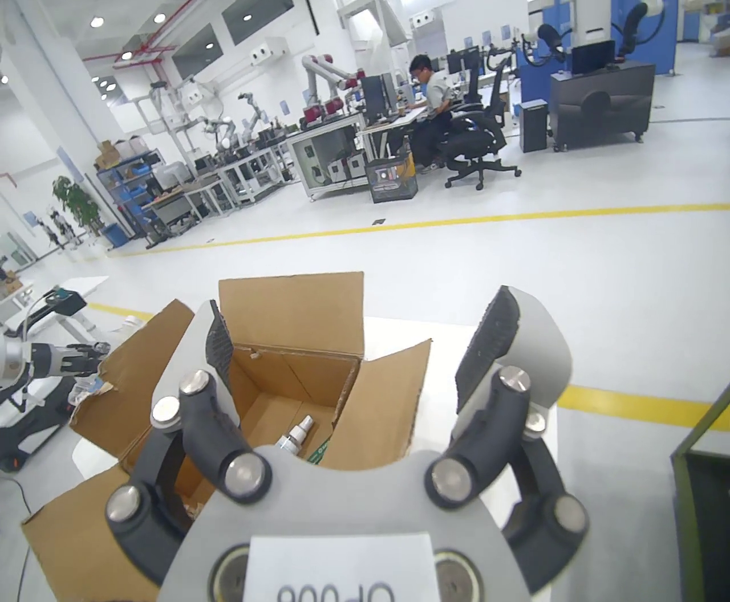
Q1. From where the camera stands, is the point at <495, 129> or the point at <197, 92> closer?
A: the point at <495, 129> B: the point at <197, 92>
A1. A

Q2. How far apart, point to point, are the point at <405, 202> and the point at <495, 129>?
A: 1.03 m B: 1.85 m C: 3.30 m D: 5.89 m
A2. A

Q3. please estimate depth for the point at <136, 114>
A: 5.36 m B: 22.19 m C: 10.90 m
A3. A

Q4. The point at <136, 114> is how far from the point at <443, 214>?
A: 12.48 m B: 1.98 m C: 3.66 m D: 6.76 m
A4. D

